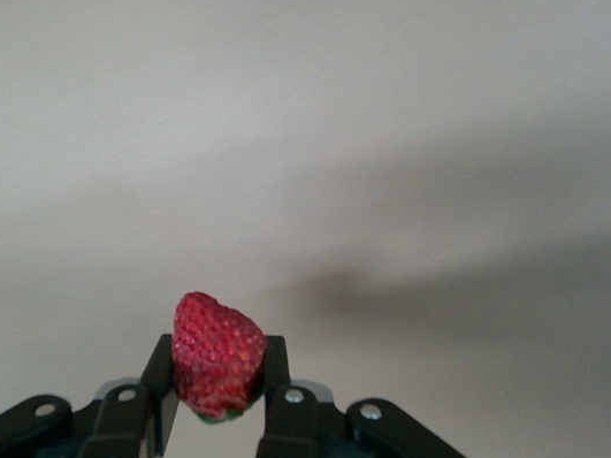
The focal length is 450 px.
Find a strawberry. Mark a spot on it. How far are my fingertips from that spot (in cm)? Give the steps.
Where the fingertips would meet: pixel (224, 361), depth ≈ 16.4 cm
Strawberry: pixel (219, 346), depth ≈ 13.1 cm
Forward = object depth − fingertip depth = 13.1 − 16.4 = -3.3 cm
Right of the fingertips ≈ 0.1 cm
Down from the fingertips ≈ -1.6 cm
Straight-line distance = √(forward² + right² + down²) = √((-3.3)² + 0.1² + (-1.6)²) = 3.7 cm
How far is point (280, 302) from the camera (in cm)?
23.2
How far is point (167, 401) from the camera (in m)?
0.135
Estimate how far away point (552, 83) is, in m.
0.188
